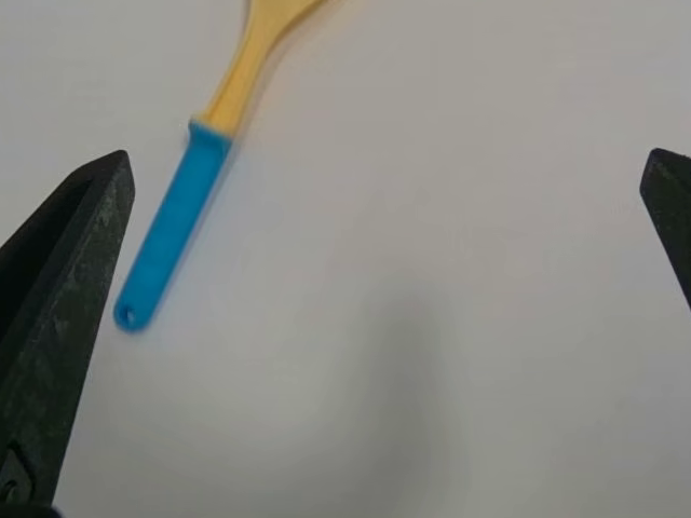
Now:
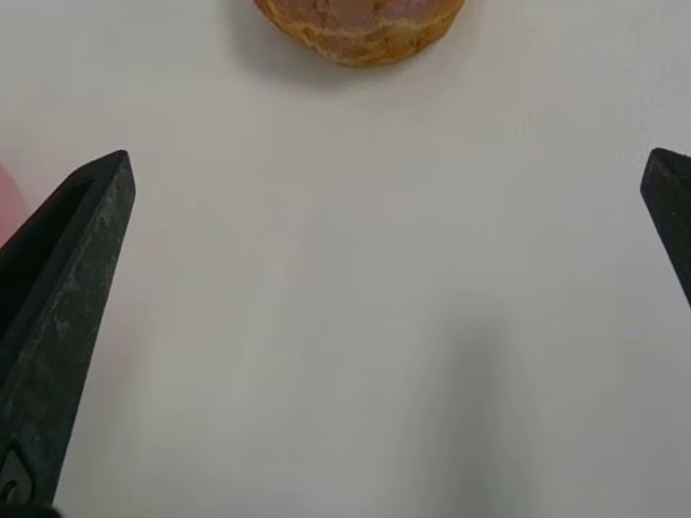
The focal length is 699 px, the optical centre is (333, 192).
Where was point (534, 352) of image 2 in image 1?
out of view
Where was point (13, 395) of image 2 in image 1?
on the gripper
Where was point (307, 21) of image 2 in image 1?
out of view
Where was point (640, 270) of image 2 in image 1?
out of view
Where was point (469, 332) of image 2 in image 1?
out of view
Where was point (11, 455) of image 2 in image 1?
on the gripper
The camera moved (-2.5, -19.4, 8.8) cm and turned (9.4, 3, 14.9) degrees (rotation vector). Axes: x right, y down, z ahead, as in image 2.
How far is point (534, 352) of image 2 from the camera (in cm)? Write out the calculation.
Match in image 1: out of view, so can't triangulate
Depth by eye ≈ 19.7 cm
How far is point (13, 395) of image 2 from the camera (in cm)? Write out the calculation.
Match in image 1: it moves with the camera, so can't triangulate
Depth by eye ≈ 7.6 cm
